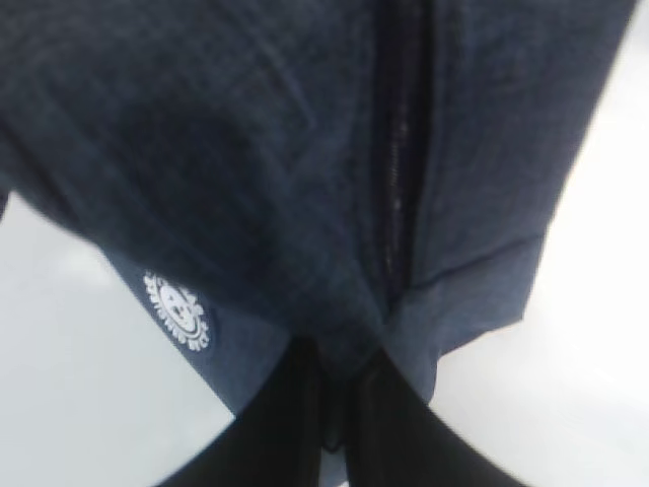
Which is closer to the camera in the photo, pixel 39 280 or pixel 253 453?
pixel 253 453

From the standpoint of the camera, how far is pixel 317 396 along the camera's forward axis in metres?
0.087

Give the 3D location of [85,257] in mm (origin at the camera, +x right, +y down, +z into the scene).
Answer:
(-119, 15, 250)

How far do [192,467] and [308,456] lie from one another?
0.050 feet

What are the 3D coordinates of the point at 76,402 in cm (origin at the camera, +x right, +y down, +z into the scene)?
(-10.9, 7.7, 22.1)

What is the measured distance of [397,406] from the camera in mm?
81

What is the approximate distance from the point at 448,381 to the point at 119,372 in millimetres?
151

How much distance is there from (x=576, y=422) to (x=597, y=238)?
92mm

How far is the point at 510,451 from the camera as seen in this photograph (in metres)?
0.223

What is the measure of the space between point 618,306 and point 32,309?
282 millimetres

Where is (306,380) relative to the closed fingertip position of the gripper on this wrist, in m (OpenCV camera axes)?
(-0.006, -0.008, -0.031)

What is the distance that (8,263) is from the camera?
25.0 cm

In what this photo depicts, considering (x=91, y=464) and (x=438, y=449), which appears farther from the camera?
(x=91, y=464)

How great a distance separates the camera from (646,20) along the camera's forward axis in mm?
317

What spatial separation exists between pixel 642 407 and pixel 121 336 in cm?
24.2

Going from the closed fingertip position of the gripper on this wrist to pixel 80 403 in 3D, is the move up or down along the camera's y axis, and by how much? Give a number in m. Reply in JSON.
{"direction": "down", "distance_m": 0.042}

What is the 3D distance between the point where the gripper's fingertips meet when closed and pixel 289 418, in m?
0.043

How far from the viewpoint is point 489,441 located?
0.736 ft

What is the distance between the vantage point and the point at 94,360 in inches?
8.98

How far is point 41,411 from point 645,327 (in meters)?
0.280

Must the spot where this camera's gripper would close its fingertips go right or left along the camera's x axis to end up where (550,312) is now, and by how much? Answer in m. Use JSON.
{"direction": "right", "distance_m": 0.107}

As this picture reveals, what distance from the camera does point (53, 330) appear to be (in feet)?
0.770

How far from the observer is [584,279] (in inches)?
9.89

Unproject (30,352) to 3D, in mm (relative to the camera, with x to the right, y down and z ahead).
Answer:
(-134, 57, 230)

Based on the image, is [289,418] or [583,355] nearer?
[289,418]
